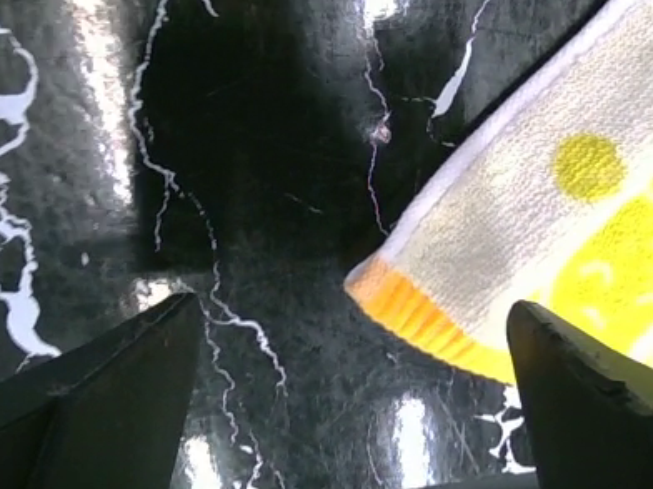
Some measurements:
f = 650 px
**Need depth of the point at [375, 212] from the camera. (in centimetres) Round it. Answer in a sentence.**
I'd say 16 centimetres.

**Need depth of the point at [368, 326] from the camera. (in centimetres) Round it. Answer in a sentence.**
I'd say 18 centimetres.

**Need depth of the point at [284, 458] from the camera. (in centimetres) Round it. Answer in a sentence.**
I'd say 19 centimetres.

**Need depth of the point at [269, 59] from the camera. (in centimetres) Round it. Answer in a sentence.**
I'd say 15 centimetres.

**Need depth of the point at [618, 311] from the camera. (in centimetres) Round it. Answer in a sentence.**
I'd say 18 centimetres.

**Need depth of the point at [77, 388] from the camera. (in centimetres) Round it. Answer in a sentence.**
I'd say 9 centimetres.

